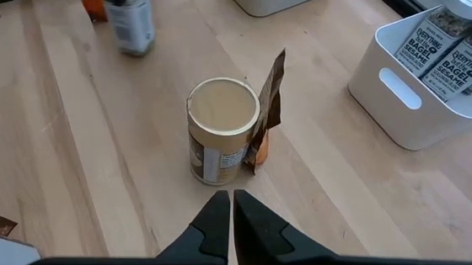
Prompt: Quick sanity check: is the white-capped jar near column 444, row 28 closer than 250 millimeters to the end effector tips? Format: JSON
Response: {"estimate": false}

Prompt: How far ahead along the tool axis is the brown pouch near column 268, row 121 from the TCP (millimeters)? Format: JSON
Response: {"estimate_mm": 114}

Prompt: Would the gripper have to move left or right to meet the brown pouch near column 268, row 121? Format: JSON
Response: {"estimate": "right"}

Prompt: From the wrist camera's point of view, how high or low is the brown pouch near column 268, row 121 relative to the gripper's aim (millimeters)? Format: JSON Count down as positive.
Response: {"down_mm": -4}

